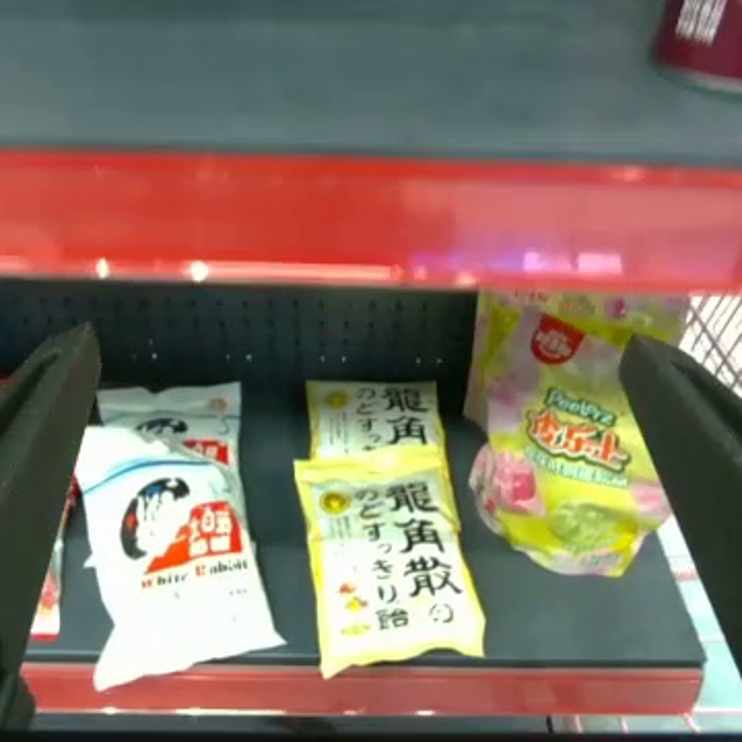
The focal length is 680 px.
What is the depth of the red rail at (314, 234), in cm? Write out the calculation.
True size ≈ 3.8 cm
Endpoints: (313, 283), (317, 158)
Size in the image = √((317 - 313)² + (283 - 158)²) = 125 px
Depth = focal length × true size / size in the image = 680 × 3.8 / 125 = 20.7 cm
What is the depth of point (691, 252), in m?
0.21
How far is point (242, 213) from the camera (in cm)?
21.0
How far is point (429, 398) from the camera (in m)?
0.64
